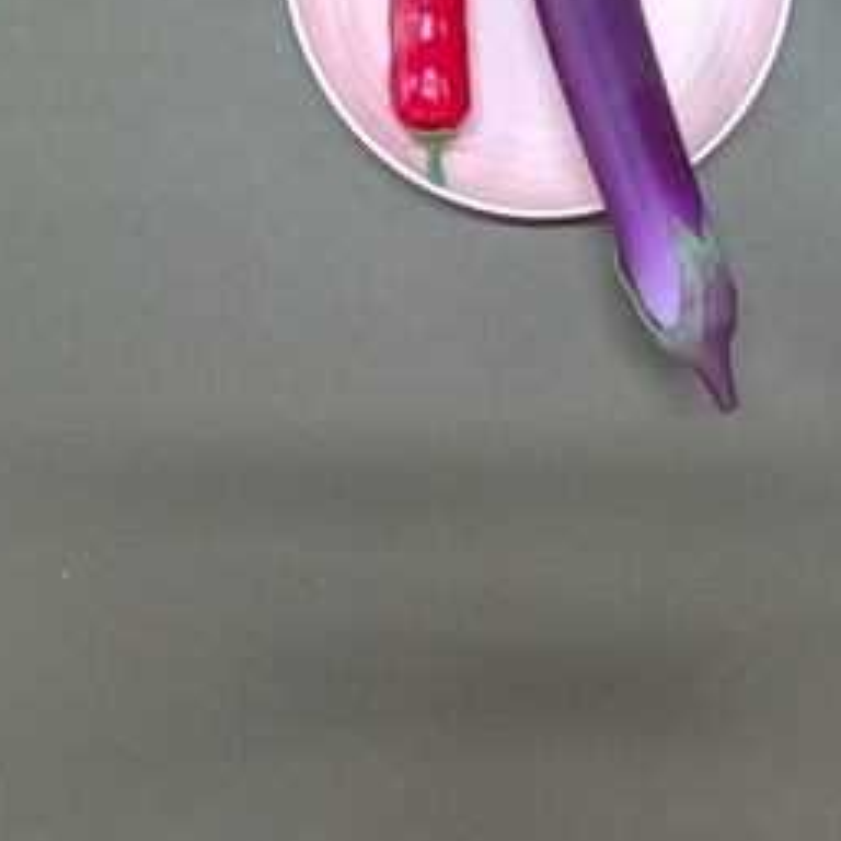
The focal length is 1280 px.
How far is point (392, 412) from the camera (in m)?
0.54
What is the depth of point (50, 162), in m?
0.52
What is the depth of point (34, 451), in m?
0.54
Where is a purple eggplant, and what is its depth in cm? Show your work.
Location: (671, 267)
Edge pixels: (565, 103), (663, 76)
Span in the image = √((663 - 565)² + (103 - 76)²) = 102 px
Physical span ≈ 3.8 cm
Depth = focal length · physical span / span in the image = 1280 · 3.8 / 102 = 47.7 cm
